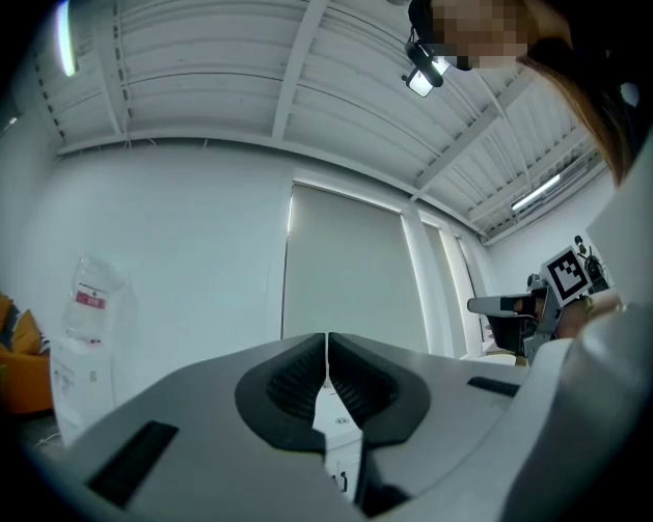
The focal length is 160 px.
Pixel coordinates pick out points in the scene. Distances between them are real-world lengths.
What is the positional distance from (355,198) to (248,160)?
135.3 cm

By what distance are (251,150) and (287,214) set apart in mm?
976

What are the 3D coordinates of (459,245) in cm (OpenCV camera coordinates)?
(282.9, -32.3, 273.7)

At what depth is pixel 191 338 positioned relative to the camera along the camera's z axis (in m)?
0.70

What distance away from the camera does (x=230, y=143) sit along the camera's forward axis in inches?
53.88

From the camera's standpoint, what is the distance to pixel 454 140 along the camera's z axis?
1.41m

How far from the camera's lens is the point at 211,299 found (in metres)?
0.83

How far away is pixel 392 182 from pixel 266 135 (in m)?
1.66

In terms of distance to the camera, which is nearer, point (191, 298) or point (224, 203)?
point (191, 298)

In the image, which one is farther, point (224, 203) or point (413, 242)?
point (413, 242)

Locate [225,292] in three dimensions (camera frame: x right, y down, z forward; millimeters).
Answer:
(-636, 199, 885)

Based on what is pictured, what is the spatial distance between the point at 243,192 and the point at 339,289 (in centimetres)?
120.8

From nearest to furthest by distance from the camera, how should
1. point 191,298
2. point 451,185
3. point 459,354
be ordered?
point 191,298 → point 459,354 → point 451,185

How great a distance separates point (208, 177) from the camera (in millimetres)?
1120

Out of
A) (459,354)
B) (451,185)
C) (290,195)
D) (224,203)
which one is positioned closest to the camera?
(224,203)

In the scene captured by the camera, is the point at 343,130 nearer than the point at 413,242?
Yes

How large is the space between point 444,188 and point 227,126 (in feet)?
10.68

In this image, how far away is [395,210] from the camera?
7.229 ft

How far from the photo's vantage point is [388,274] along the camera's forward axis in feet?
5.58

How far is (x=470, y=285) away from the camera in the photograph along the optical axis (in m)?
2.06

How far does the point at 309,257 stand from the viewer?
4.567 feet

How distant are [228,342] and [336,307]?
852 millimetres

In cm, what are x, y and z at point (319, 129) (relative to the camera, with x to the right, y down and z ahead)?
(-8.2, -146.4, 142.7)
